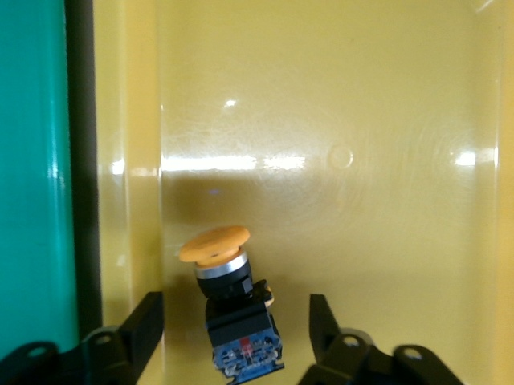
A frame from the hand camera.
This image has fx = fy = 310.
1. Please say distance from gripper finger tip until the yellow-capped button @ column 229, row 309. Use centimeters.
0.5
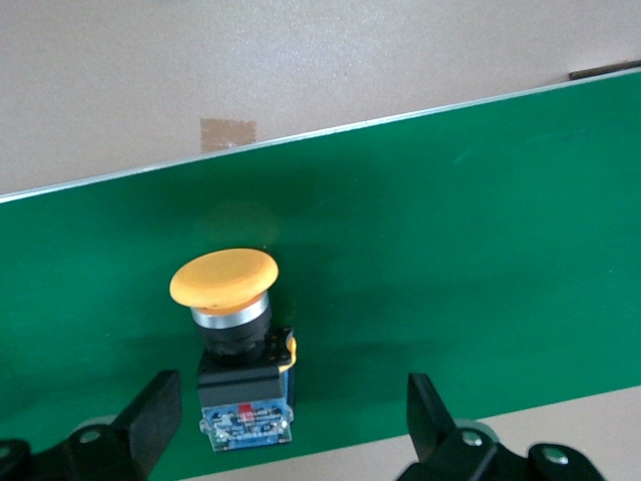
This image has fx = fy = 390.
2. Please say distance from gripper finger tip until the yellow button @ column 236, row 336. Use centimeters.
4.0
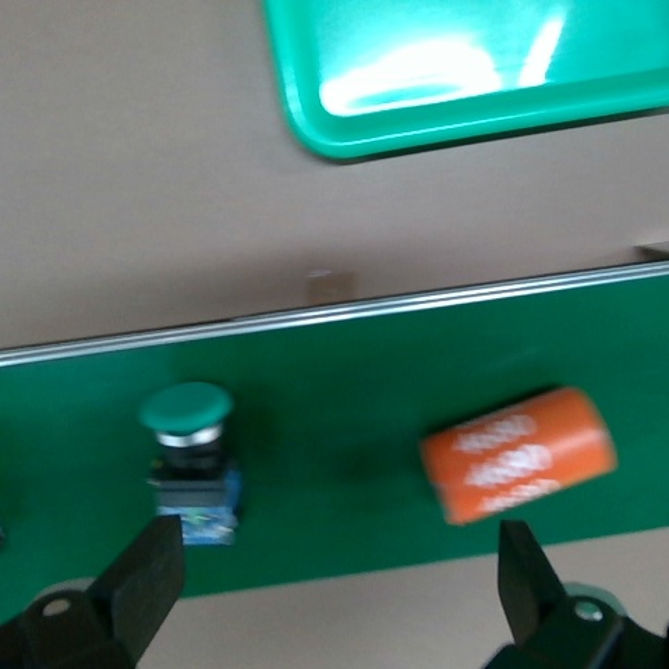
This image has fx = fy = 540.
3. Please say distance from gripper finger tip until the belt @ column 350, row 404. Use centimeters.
11.5
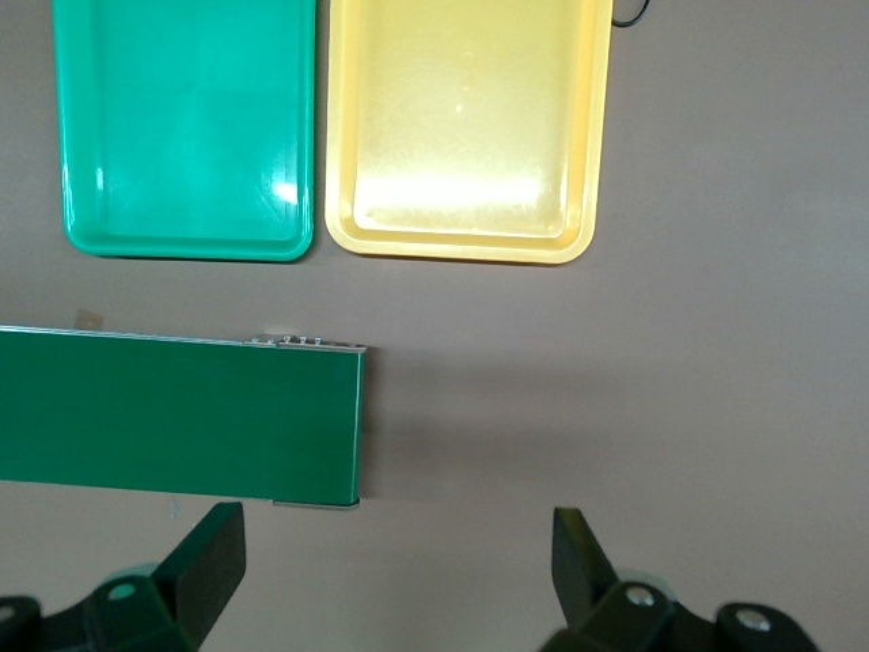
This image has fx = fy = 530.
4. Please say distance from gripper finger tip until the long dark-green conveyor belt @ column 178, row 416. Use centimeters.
40.9
